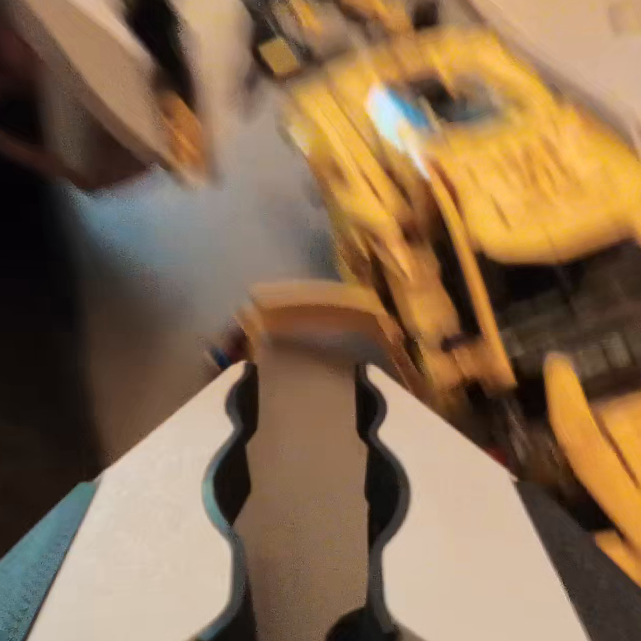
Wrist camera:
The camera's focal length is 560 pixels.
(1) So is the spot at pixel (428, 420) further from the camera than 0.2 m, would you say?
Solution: no
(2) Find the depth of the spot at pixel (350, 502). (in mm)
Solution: 211 mm
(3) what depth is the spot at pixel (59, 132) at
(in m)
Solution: 0.184 m
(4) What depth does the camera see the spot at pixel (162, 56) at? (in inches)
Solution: 6.9 in
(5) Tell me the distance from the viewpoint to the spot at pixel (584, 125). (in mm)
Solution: 229 mm
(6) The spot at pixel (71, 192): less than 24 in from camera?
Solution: yes
